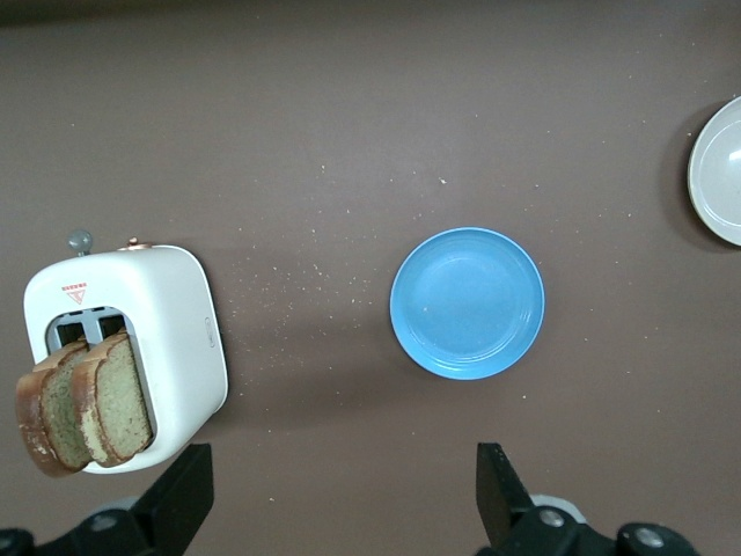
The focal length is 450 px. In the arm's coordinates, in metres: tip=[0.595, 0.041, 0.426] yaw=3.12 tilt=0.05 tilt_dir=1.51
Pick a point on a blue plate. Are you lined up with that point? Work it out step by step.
Blue plate: at (467, 292)
Spot straight below the gripper: (367, 284)
Offset right in the picture ≈ 0.130 m
Offset up in the picture ≈ -0.012 m
Picture right, in the arm's axes = (cos(yaw), sin(yaw)) = (cos(3.12), sin(3.12)) = (-1.000, 0.022)
Picture up, in the arm's axes = (-sin(yaw), cos(yaw)) = (-0.022, -1.000)
Move = offset right × picture right + offset up × picture up = 0.130 × (-1.000, 0.022) + (-0.012) × (-0.022, -1.000) = (-0.130, 0.015) m
Goal = tip + move = (0.595, 0.041) + (-0.130, 0.015) = (0.465, 0.056) m
Distance to move = √((-0.130)² + 0.015²) = 0.131 m
Lined up (within 0.02 m)? 0.131 ≥ 0.02, so no
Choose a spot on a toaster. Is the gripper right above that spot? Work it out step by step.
Toaster: at (142, 289)
Spot straight below the gripper: (367, 284)
Offset right in the picture ≈ -0.215 m
Offset up in the picture ≈ 0.023 m
Picture right, in the arm's axes = (cos(yaw), sin(yaw)) = (cos(3.12), sin(3.12)) = (-1.000, 0.022)
Picture up, in the arm's axes = (-sin(yaw), cos(yaw)) = (-0.022, -1.000)
Move = offset right × picture right + offset up × picture up = -0.215 × (-1.000, 0.022) + 0.023 × (-0.022, -1.000) = (0.214, -0.028) m
Goal = tip + move = (0.595, 0.041) + (0.214, -0.028) = (0.809, 0.013) m
Distance to move = √(0.214² + (-0.028)²) = 0.216 m
Lined up (within 0.02 m)? 0.216 ≥ 0.02, so no
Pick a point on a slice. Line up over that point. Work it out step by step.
Slice: at (107, 388)
Spot straight below the gripper: (367, 284)
Offset right in the picture ≈ -0.224 m
Offset up in the picture ≈ -0.055 m
Picture right, in the arm's axes = (cos(yaw), sin(yaw)) = (cos(3.12), sin(3.12)) = (-1.000, 0.022)
Picture up, in the arm's axes = (-sin(yaw), cos(yaw)) = (-0.022, -1.000)
Move = offset right × picture right + offset up × picture up = -0.224 × (-1.000, 0.022) + (-0.055) × (-0.022, -1.000) = (0.225, 0.050) m
Goal = tip + move = (0.595, 0.041) + (0.225, 0.050) = (0.820, 0.091) m
Distance to move = √(0.225² + 0.050²) = 0.230 m
Lined up to begin with (within 0.02 m)? 0.230 ≥ 0.02, so no
